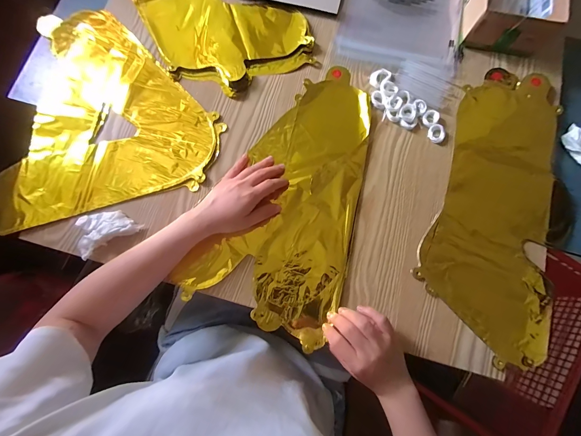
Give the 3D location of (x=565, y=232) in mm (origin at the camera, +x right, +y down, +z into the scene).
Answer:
(431, 23, 451)

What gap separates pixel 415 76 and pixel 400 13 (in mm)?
130

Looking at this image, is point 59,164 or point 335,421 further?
point 335,421

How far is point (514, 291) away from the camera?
16.20 inches

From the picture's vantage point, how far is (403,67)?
1.633 feet

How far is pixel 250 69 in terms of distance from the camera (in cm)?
49.1

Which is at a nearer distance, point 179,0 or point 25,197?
point 25,197

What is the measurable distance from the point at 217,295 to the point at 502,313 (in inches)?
15.98

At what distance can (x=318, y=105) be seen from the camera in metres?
0.48

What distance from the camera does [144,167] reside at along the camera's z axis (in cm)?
45.0

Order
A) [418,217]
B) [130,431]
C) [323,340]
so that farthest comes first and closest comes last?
[418,217]
[323,340]
[130,431]

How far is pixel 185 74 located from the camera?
492 millimetres

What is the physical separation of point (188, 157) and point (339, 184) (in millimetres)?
239

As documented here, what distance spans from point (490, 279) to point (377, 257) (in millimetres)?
159

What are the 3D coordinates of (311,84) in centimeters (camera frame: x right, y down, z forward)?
(3.4, -22.1, 47.8)

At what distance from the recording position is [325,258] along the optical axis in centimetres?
42.1

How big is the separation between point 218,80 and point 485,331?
0.56m

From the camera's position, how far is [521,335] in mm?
407

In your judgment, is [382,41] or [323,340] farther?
[382,41]

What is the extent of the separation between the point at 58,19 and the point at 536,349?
3.144ft

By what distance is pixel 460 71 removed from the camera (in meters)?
0.50

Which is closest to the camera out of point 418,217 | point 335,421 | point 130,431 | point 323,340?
point 130,431

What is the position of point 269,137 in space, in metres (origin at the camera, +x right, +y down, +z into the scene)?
(-0.035, -0.131, 0.471)
